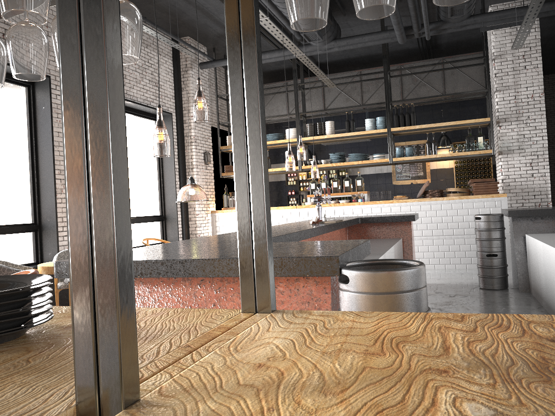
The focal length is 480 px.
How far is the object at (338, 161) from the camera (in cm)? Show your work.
Opposite edges: (329, 161), (345, 159)
Real size ≈ 33.8 cm
Size in pixels = √((345 − 329)² + (161 − 159)²) = 16 px
Depth = focal length × real size ÷ size in pixels = 480 × 33.8 ÷ 16 = 1014.0 cm
